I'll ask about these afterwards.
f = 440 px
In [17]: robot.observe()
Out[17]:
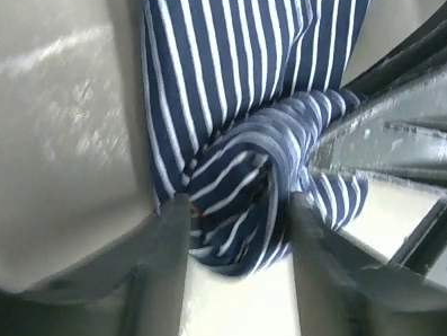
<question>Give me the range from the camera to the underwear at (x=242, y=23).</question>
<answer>About 14.6 cm</answer>
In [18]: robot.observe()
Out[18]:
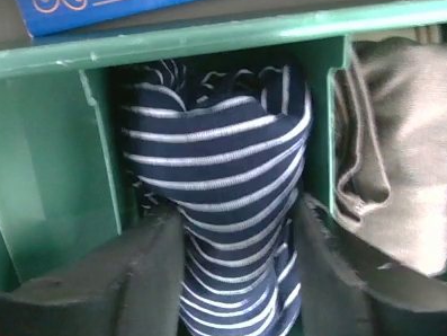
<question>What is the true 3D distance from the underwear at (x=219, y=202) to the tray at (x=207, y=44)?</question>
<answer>About 4.5 cm</answer>
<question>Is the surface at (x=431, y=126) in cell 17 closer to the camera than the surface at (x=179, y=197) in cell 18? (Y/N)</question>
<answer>N</answer>
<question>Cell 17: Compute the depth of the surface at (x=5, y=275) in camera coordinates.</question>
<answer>About 12.6 cm</answer>
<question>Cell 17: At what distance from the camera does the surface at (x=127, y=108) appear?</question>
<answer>About 14.4 cm</answer>
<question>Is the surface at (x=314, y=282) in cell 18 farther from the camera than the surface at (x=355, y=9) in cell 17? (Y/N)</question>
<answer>N</answer>
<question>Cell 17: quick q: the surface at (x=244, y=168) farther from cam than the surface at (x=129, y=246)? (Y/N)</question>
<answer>Y</answer>
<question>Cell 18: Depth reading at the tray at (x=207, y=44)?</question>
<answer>About 8.7 cm</answer>
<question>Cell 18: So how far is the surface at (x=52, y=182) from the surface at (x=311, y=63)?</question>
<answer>About 11.7 cm</answer>
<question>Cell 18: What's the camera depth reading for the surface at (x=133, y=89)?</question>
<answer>About 11.7 cm</answer>
